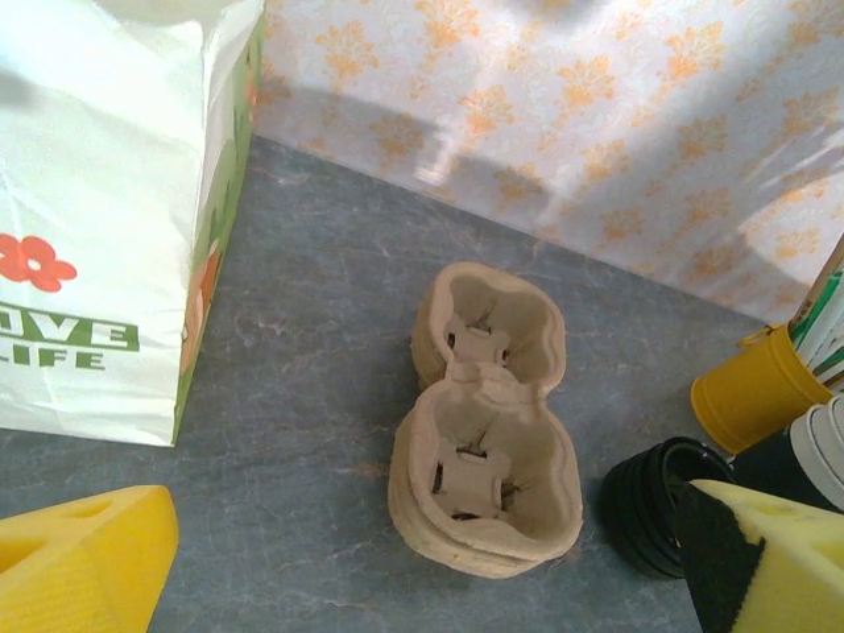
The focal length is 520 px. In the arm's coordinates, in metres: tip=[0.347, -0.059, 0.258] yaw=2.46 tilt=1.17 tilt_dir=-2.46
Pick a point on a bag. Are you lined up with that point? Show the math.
Bag: at (127, 95)
Where the gripper would land, going straight down: below the picture
Gap right in the picture ≈ -0.080 m
Gap up in the picture ≈ 0.096 m
Picture right, in the arm's axes = (cos(yaw), sin(yaw)) = (cos(2.46), sin(2.46)) = (-0.777, 0.630)
Picture up, in the arm's axes = (-sin(yaw), cos(yaw)) = (-0.630, -0.777)
Move = gap right * picture right + gap up * picture up = -0.080 * (-0.777, 0.630) + 0.096 * (-0.630, -0.777) = (0.002, -0.125) m
New position = tip + move = (0.347, -0.059) + (0.002, -0.125) = (0.349, -0.184) m
Distance to move = sqrt(0.002^2 + (-0.125)^2) = 0.125 m
Lined up (within 0.02 m)? 0.125 >= 0.02, so no
